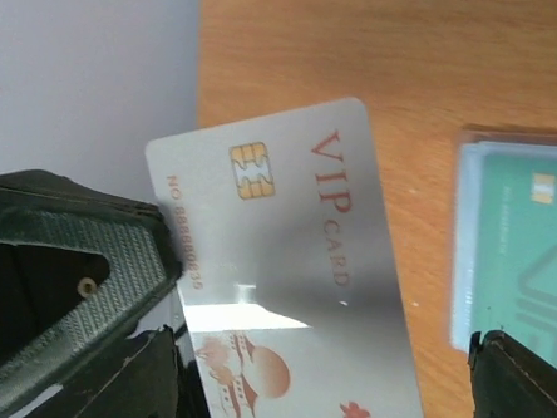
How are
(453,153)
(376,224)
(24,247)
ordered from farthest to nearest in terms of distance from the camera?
(453,153)
(24,247)
(376,224)

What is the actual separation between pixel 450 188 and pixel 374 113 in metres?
0.071

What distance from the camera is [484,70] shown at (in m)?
0.206

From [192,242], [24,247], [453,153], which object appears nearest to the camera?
[192,242]

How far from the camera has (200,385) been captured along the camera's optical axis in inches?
15.21

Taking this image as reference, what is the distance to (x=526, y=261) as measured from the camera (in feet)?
0.606

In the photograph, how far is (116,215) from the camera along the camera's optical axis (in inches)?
4.55

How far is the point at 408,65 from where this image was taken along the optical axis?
0.817 feet

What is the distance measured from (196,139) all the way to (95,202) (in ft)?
0.115

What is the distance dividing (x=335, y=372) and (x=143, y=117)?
56.3 cm

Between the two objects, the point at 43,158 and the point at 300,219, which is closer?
the point at 300,219

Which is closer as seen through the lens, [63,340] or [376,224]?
[376,224]

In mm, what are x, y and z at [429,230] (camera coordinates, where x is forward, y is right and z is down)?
(247, 77, 11)

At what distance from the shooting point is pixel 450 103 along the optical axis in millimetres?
226

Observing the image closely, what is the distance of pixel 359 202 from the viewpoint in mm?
91

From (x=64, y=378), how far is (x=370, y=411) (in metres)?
0.077

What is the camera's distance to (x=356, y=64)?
289mm

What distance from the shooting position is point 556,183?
170 mm

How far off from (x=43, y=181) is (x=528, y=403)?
132mm

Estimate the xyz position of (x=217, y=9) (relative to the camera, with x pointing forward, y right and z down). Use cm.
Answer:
(48.5, -6.0, -19.8)

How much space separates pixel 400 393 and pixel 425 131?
6.74 inches

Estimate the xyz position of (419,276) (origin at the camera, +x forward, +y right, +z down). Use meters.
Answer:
(0.257, 0.075, 0.036)
